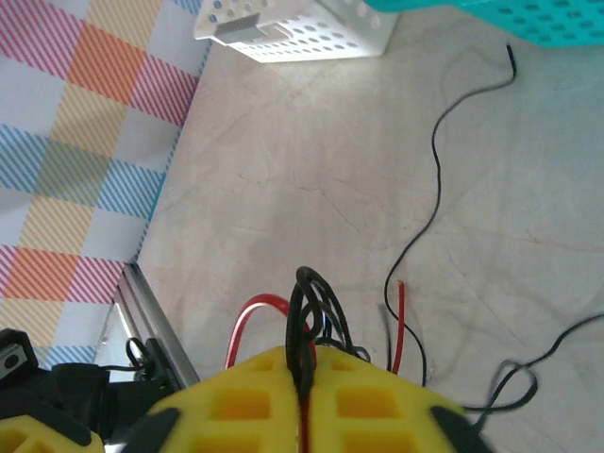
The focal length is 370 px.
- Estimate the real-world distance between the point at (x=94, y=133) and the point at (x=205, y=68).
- Roughly 19.8cm in a straight line.
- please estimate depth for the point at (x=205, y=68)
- The point at (x=205, y=68) sits about 56.9cm away.
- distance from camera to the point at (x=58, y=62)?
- The point at (x=58, y=62) sits about 51.7cm away.
